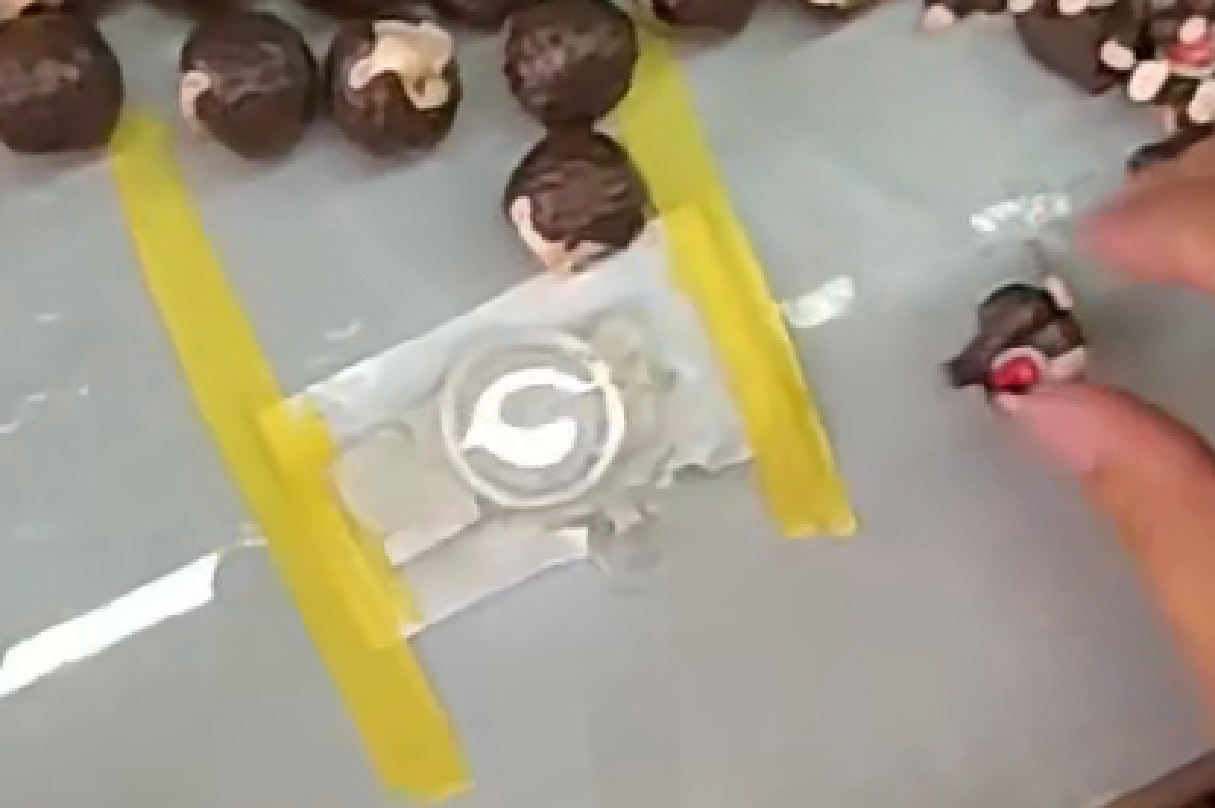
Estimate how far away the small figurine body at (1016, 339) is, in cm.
33.5
